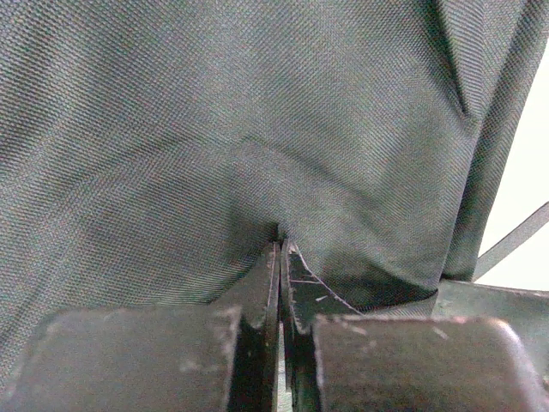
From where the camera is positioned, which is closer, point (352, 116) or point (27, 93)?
point (27, 93)

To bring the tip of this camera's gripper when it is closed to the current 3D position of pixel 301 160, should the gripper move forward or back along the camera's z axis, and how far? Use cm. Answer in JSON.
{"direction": "back", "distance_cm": 2.4}

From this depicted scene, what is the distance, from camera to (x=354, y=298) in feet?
0.549

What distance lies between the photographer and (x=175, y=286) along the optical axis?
130mm

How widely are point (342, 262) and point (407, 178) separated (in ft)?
0.157

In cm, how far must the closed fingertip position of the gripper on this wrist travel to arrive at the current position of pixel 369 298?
5.7

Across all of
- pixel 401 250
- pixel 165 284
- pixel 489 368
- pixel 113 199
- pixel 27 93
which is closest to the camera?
pixel 489 368

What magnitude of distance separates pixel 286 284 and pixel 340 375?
6.6 cm

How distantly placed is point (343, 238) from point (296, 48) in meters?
0.082

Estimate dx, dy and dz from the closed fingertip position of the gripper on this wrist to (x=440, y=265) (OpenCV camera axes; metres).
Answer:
(0.082, 0.011, 0.022)

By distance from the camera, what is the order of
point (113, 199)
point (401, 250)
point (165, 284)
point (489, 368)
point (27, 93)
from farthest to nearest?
point (401, 250)
point (165, 284)
point (113, 199)
point (27, 93)
point (489, 368)

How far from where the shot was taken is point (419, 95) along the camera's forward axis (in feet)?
0.402

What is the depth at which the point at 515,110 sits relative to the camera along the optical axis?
13.2cm

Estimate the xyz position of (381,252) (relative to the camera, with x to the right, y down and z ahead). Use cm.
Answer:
(4.9, 2.2, 15.9)

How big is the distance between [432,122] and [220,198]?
0.283 feet

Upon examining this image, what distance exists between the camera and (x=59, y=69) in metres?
0.085

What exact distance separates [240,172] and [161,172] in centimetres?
2.7

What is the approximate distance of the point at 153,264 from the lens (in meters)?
0.122

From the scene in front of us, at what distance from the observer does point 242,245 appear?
0.437 feet

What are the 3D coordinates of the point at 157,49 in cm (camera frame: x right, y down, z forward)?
(-3.4, -4.4, 9.2)

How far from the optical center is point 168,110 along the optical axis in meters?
0.100

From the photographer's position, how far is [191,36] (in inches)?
3.69

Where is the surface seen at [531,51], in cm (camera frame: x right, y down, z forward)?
(9.2, -5.6, 12.1)

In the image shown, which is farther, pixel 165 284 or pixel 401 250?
pixel 401 250

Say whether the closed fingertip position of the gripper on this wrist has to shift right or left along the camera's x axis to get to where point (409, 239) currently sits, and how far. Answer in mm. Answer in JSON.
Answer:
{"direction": "right", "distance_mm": 61}

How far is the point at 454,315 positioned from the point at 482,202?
65 mm
